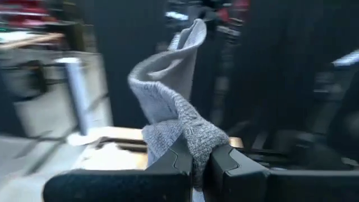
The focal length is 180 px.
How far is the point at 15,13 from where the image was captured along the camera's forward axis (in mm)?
2449

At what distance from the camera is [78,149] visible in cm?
205.1

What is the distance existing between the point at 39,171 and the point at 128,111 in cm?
111.6

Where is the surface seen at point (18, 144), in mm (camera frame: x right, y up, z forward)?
(-1868, -484, 2064)

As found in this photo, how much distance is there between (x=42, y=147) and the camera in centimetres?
205.9

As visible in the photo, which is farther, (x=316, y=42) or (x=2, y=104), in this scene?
(x=2, y=104)

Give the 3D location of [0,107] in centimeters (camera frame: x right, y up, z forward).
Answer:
(-193.1, -5.5, 192.6)

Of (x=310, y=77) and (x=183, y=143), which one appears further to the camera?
(x=310, y=77)

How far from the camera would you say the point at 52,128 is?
2.380 metres

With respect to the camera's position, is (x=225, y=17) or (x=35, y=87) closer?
(x=225, y=17)

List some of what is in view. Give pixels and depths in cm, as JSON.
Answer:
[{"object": "towel", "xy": [191, 132], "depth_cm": 8.3}]

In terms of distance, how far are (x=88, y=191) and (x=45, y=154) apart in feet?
8.111

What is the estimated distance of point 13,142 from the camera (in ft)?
6.879

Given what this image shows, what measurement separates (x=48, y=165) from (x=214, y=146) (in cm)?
229.9

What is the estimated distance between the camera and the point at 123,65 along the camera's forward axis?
1.394 meters

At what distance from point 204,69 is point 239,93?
10.40 inches

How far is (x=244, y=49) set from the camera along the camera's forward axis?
1.029 m

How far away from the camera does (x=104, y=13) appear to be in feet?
4.029
